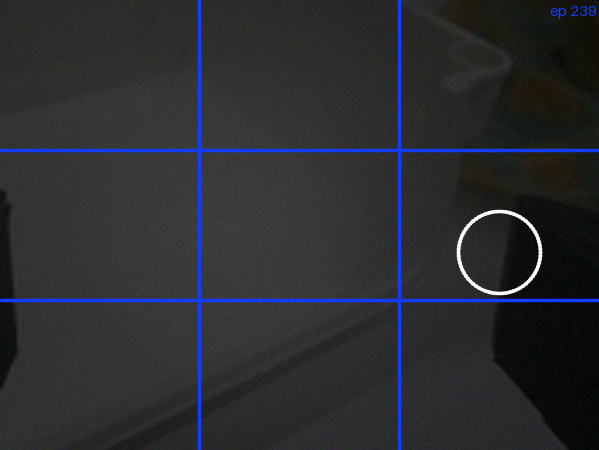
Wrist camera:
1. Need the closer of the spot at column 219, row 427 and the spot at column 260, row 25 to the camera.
The spot at column 219, row 427
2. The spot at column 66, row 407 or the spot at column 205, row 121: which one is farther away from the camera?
The spot at column 205, row 121
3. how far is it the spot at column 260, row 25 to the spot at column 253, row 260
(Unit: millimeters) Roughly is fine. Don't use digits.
One hundred seven millimetres
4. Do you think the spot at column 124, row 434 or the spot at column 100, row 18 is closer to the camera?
The spot at column 124, row 434
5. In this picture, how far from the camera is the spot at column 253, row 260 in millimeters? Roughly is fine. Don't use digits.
Two hundred sixty-three millimetres
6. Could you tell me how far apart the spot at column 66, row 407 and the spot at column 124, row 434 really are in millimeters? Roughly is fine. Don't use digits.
Twenty-nine millimetres
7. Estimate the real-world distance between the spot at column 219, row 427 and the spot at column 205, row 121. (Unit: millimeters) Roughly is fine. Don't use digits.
One hundred fifty-nine millimetres
